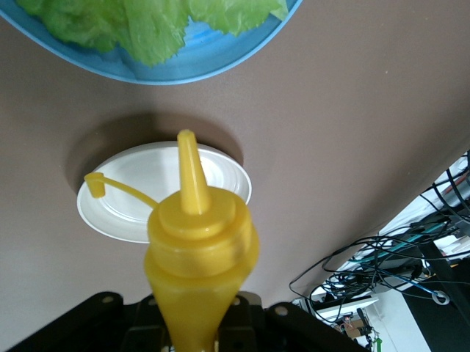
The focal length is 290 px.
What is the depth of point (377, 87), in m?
0.299
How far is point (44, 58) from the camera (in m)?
0.206
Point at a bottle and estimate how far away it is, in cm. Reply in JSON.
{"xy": [200, 235], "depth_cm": 9.1}
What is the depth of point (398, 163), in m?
0.431
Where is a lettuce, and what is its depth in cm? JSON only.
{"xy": [147, 22], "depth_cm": 16.5}
